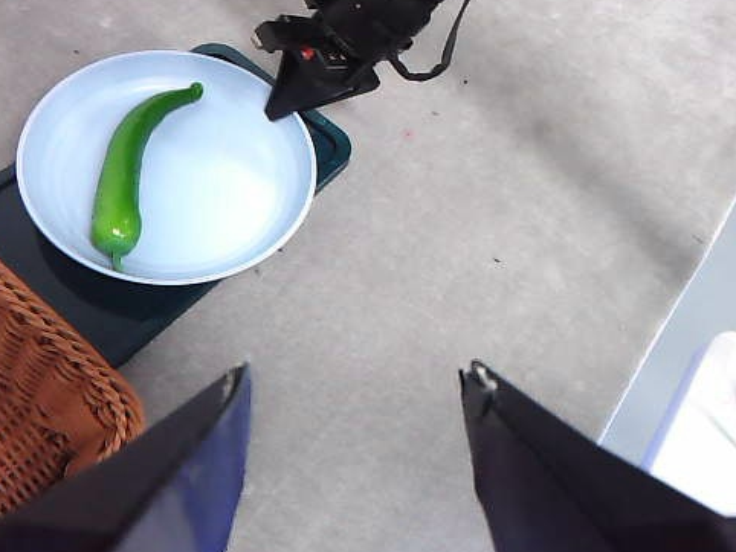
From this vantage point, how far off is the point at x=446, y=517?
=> Maybe 0.43 meters.
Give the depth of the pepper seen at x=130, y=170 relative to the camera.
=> I'd estimate 0.47 meters.
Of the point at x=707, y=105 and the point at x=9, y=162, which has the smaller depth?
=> The point at x=9, y=162, by the look of it.
